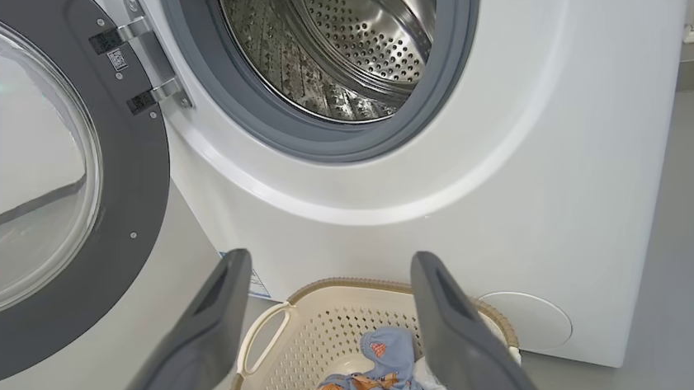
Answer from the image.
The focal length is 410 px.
| which nearer the surface at <563, 245> or the surface at <286, 359> | surface at <563, 245> |
| the steel drum at <335, 15> camera distance (m) | 0.682 |
| distant one of the surface at <145, 300>, the surface at <390, 170> | surface at <145, 300> |
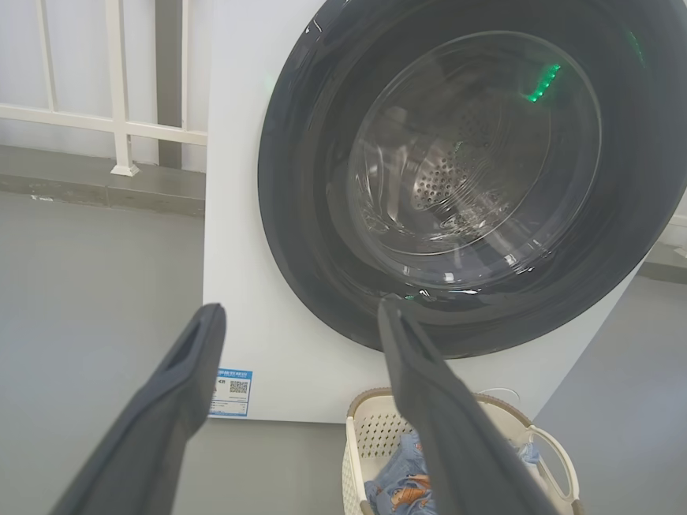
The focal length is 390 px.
| which nearer the white railing at <116, 69> or the white washing machine at <257, 297> | white washing machine |
| the cream basket at <376, 433> camera distance (m) | 0.608 |
| distant one of the surface at <446, 155>, the surface at <44, 119> | surface at <44, 119> |
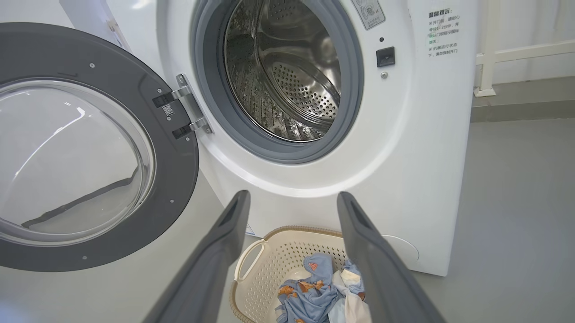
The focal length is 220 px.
| which nearer the surface at <213, 169> or the surface at <35, 130> | surface at <35, 130> |
| the steel drum at <288, 76> camera distance (m) | 0.690 |
